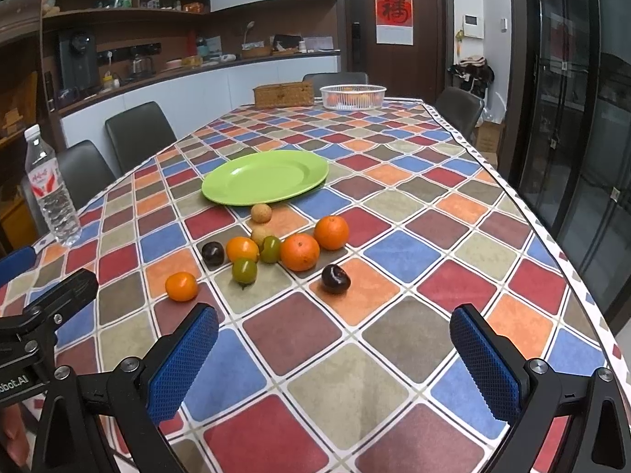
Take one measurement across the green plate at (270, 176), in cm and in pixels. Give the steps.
Physical size ≈ 21.9 cm
Edges: (201, 187), (328, 167)
Apparent size = √((328 - 201)² + (187 - 167)²) = 129 px
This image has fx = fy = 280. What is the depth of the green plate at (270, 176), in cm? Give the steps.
Depth = focal length × physical size / apparent size = 280 × 21.9 / 129 = 47.5 cm
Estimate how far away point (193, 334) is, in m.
0.09
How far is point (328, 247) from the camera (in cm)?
31.1
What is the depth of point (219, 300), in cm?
25.9
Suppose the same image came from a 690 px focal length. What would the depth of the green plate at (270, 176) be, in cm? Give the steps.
Depth = focal length × physical size / apparent size = 690 × 21.9 / 129 = 117.1 cm
